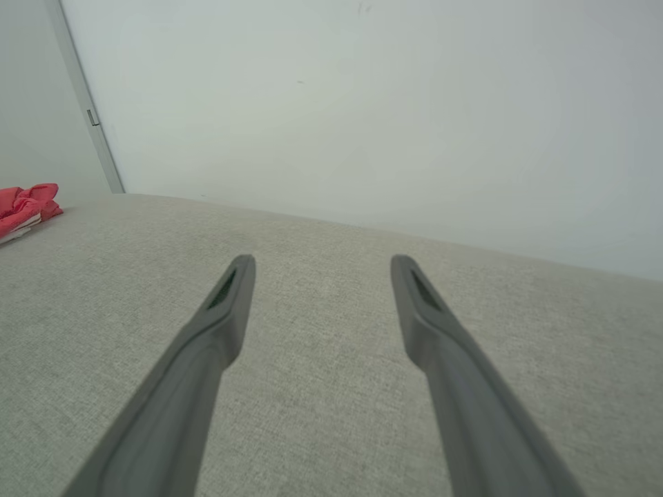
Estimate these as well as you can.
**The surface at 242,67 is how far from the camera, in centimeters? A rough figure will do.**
57 centimeters

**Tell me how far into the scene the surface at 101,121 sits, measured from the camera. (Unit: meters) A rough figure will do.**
0.78 meters

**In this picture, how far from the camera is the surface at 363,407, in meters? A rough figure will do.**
0.20 meters

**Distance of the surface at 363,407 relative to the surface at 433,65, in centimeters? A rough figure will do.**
44 centimeters

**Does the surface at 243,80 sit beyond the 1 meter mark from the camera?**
no

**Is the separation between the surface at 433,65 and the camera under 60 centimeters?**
yes

